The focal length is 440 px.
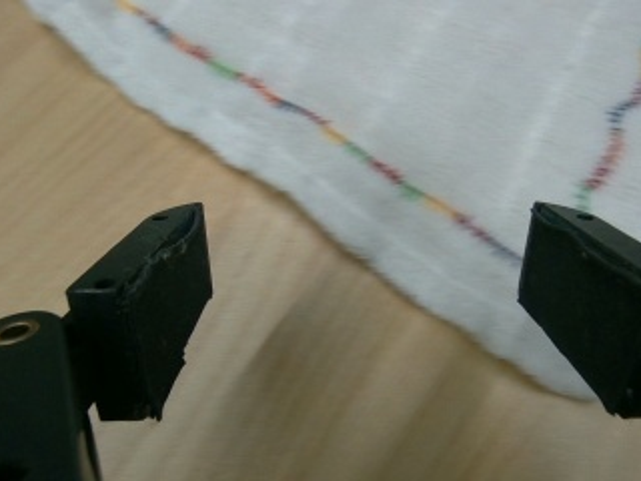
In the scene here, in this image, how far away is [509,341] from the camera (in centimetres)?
11.5

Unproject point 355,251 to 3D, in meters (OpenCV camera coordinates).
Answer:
(0.011, 0.003, 0.129)

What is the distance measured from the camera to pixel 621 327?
6.7 cm

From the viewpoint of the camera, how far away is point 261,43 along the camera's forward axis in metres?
0.167

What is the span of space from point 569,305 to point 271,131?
0.107 metres

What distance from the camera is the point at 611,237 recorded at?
0.248 ft

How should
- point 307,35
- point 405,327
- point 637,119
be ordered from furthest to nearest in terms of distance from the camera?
1. point 307,35
2. point 637,119
3. point 405,327

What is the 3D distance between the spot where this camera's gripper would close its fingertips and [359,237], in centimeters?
2.0

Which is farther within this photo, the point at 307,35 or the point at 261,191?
the point at 307,35

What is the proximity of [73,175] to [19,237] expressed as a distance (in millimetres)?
26

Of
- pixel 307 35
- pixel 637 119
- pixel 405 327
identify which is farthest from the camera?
pixel 307 35

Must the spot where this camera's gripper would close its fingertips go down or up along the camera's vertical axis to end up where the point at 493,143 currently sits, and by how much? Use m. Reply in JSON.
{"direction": "up", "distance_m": 0.038}

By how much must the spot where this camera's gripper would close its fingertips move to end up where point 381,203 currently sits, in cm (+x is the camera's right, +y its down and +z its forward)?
(0.5, -1.8, 2.3)

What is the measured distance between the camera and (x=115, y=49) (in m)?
0.173

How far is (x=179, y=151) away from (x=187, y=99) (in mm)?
23

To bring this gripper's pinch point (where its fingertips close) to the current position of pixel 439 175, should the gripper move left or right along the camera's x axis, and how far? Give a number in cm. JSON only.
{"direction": "right", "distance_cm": 2.4}

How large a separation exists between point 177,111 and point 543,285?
0.132 m

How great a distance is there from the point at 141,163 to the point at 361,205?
7.7 cm

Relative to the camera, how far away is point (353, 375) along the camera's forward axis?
11.5 cm

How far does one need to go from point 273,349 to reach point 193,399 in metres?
0.025

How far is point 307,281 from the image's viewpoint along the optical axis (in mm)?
127

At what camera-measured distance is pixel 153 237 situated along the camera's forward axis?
0.085 meters

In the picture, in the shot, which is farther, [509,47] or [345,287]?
[509,47]

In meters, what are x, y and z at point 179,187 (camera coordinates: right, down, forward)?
(-0.046, -0.017, 0.144)

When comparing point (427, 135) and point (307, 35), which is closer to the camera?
point (427, 135)

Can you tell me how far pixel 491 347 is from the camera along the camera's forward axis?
0.114 m

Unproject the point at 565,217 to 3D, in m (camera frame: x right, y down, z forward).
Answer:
(0.048, -0.004, 0.083)
